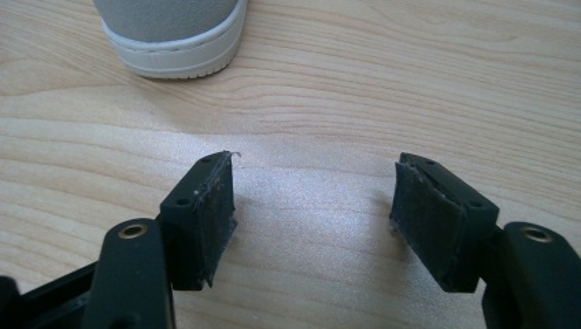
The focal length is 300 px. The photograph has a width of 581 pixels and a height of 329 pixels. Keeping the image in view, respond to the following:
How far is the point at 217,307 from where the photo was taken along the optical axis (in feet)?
0.303

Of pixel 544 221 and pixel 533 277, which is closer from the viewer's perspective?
pixel 533 277

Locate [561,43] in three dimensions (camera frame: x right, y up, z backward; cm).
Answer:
(14.1, 6.3, -15.4)

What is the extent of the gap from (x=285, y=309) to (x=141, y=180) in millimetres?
71

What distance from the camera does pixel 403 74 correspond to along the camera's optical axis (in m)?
0.142

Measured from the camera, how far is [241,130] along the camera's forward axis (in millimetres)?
125

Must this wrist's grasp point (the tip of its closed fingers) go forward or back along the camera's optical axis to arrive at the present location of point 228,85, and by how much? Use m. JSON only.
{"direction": "forward", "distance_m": 0.024}

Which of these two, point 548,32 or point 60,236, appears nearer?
point 60,236

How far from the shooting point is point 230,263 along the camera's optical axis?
0.099 m

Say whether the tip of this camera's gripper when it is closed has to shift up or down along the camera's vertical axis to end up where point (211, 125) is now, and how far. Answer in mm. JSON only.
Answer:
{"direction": "up", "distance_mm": 23}

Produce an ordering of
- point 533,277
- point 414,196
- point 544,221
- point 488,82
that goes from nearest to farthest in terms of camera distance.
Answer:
point 533,277 → point 414,196 → point 544,221 → point 488,82

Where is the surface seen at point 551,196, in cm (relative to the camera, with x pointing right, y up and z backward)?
(9.9, -1.2, -11.2)

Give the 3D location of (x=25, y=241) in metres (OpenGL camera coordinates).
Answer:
(-0.091, -0.027, -0.101)

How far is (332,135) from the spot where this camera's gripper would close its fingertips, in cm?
2.4

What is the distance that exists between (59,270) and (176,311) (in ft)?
0.138

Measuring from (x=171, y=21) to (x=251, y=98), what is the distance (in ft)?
0.140

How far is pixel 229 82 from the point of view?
0.451 ft

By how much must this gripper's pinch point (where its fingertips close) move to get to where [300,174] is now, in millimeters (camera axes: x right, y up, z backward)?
(-5, 2, -3)

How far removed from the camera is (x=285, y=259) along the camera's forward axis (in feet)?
0.327

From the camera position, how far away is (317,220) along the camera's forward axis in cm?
10.6

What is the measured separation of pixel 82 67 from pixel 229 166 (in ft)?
0.351

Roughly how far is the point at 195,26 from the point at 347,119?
0.235 ft

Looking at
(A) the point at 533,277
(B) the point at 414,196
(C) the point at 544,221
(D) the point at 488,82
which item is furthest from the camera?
(D) the point at 488,82

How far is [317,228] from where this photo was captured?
0.344 feet

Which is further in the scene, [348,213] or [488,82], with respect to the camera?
[488,82]

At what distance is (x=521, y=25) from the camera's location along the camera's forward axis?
16.1 cm
